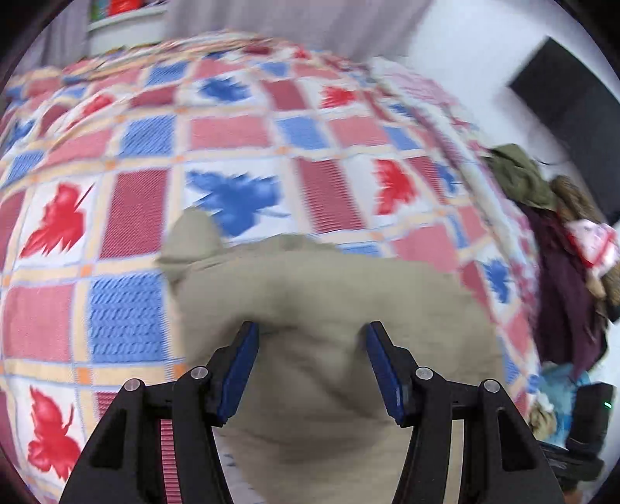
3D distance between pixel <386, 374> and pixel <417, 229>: 34 centimeters
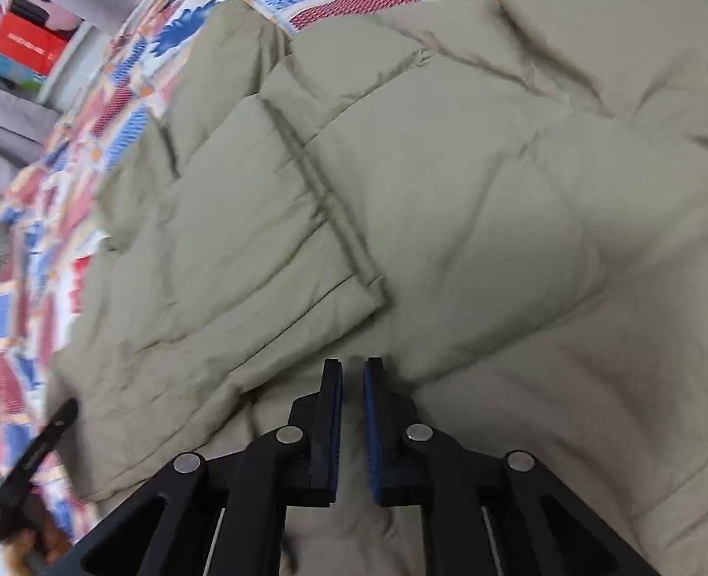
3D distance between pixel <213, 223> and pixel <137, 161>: 13 centimeters
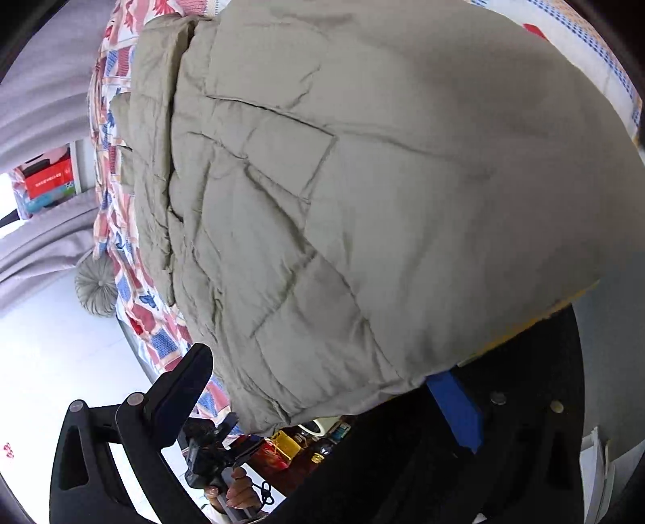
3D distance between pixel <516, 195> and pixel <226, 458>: 43 centimeters
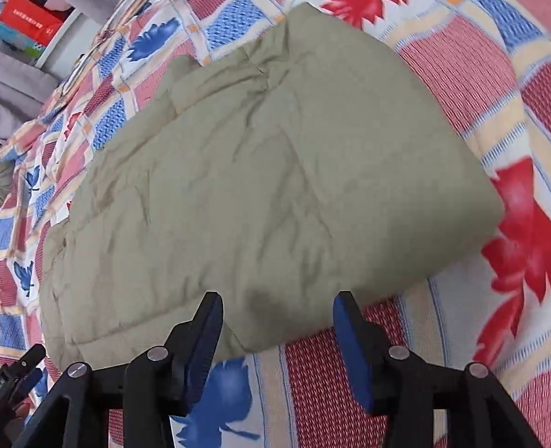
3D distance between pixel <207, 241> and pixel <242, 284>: 4 centimeters
